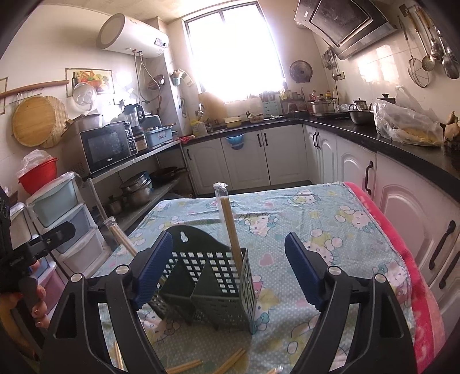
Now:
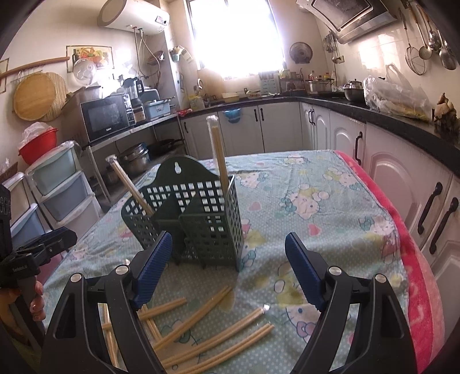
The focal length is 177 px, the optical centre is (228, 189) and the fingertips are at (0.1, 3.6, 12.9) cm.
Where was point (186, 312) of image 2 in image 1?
[201, 372]
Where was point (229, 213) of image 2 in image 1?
[242, 288]
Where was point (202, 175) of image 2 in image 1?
[211, 245]
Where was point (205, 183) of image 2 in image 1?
[215, 254]
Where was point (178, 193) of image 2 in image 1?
[187, 260]
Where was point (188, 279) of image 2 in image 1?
[201, 341]
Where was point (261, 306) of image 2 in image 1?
[275, 367]
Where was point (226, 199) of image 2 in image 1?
[240, 276]
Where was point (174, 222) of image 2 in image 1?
[185, 298]
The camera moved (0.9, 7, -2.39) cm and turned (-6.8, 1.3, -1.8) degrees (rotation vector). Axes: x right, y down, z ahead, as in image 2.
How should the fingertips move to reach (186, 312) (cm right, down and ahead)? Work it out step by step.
Same point in image 1: (201, 372)
Lens distortion: too large to triangulate
Estimated depth ≈ 19.3 cm
Right of the camera ≈ -5.7 cm
Down from the camera ≈ 16.7 cm
From the fingertips = (right, down, depth) - fingertips = (-5.7, 16.7, 19.3) - (0.1, 3.6, 12.9) = (-5.8, 13.1, 6.4) cm
Is that point where the fingertips would close? no
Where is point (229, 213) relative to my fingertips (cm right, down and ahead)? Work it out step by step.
Same point in image 1: (242, 288)
Lens distortion: too large to triangulate
Estimated depth ≈ 21.9 cm
Right of the camera = (x - centre x) * depth / focal length = (229 - 228) * 21.9 / 177 = 0.1 cm
Down from the camera = (y - centre y) * depth / focal length = (213 - 189) * 21.9 / 177 = 3.0 cm
From the fingertips = (right, down, depth) - fingertips = (0.1, 3.0, 21.9) - (0.1, 3.6, 12.9) = (0.0, -0.6, 9.0) cm
Is that point where the fingertips would close? no
